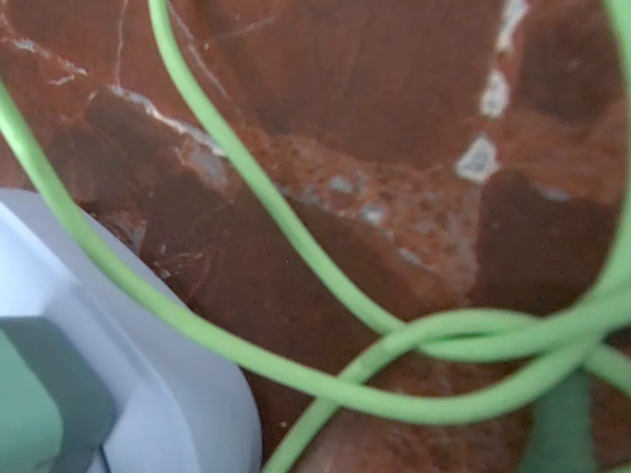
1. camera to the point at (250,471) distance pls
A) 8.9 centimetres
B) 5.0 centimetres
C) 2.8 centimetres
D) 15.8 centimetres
A
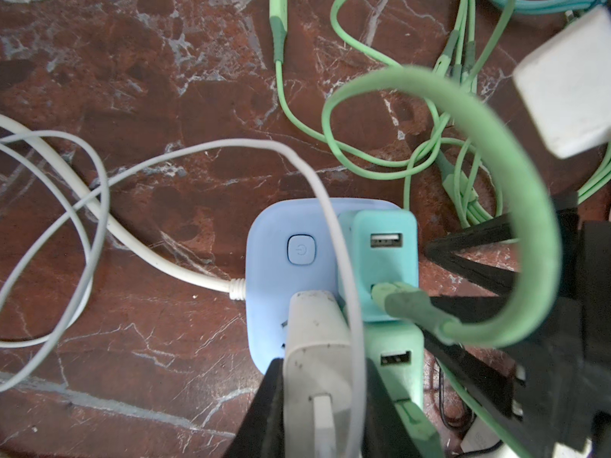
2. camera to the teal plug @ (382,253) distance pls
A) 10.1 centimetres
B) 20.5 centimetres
A
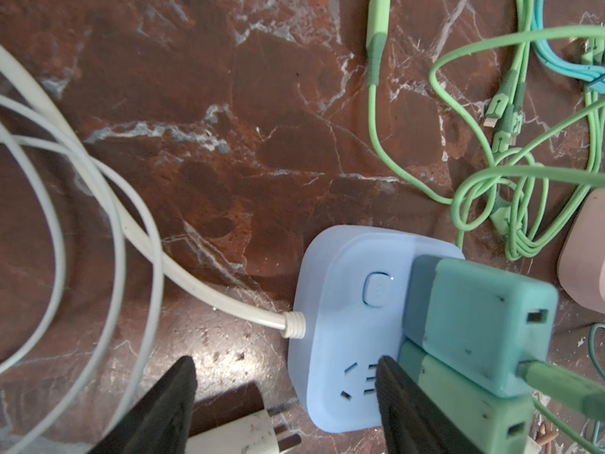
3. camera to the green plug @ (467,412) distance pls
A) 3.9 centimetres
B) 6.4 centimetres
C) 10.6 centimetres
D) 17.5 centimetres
C
